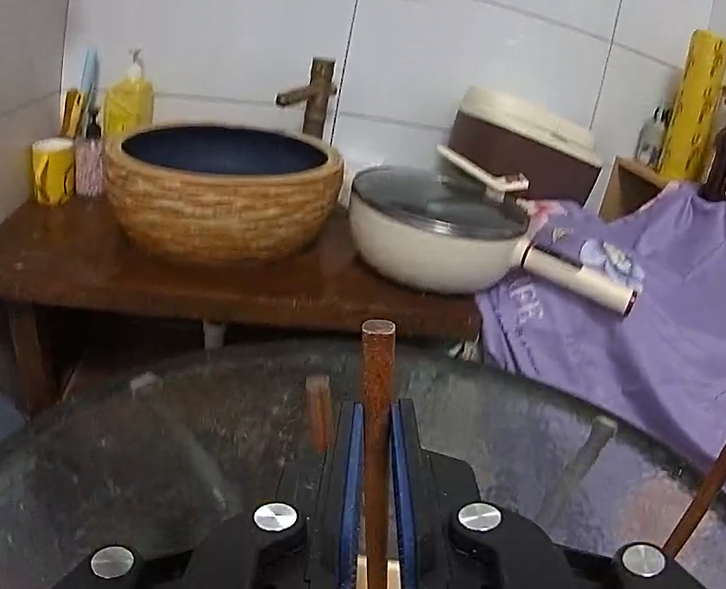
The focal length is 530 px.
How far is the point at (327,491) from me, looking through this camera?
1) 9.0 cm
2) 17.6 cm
1) 9.0 cm
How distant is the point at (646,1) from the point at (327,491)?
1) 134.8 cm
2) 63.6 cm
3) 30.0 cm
1) 134.8 cm
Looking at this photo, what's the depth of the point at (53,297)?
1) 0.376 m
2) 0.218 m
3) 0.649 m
3) 0.649 m
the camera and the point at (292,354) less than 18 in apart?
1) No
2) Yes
1) No
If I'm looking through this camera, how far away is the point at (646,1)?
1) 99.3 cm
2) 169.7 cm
1) 99.3 cm
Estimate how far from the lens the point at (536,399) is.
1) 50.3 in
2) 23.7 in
2) 23.7 in
